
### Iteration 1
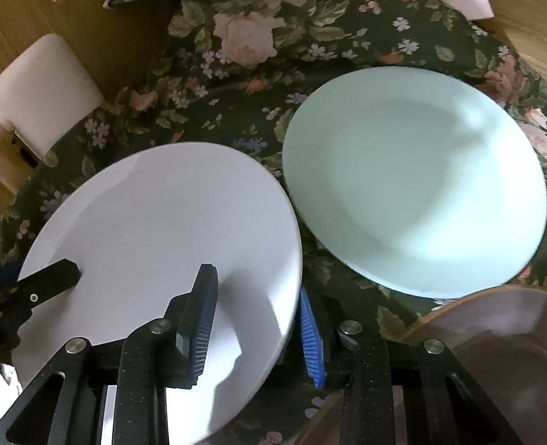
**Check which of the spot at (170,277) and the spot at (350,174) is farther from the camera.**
The spot at (350,174).

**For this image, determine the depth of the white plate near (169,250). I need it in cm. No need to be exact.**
15 centimetres.

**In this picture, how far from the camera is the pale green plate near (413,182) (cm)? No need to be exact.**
16 centimetres.


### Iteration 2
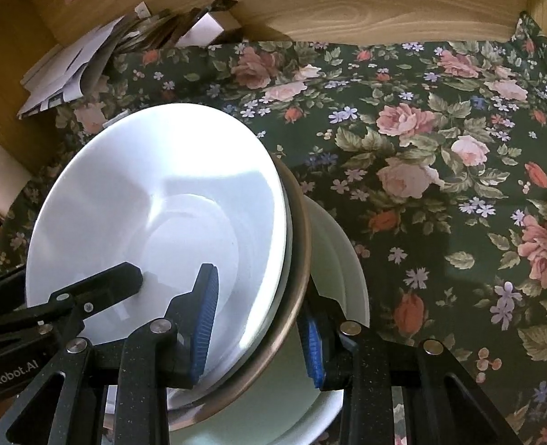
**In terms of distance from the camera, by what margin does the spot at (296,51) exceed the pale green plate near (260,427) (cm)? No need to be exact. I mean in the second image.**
20 centimetres.

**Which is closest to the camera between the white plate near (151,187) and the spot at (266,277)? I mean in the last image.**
The spot at (266,277).

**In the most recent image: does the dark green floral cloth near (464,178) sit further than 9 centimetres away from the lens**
Yes.

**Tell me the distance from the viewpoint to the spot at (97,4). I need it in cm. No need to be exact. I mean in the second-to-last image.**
17 centimetres.

